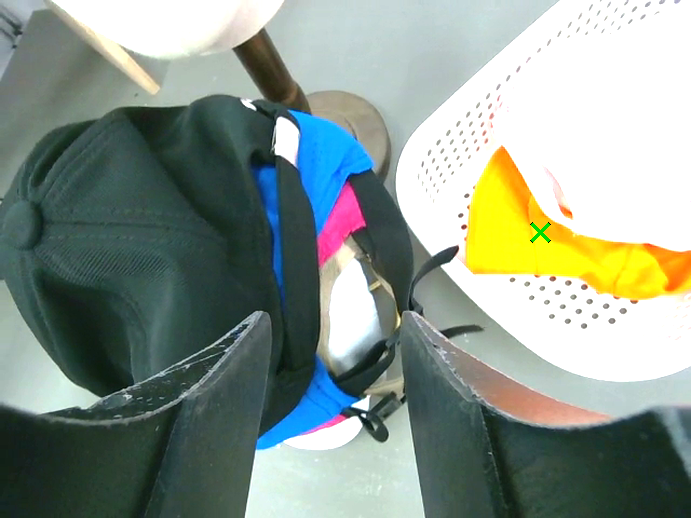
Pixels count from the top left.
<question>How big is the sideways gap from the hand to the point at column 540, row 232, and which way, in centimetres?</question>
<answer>15.5 cm to the right</answer>
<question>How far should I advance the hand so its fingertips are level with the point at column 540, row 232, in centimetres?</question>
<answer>14.6 cm</answer>
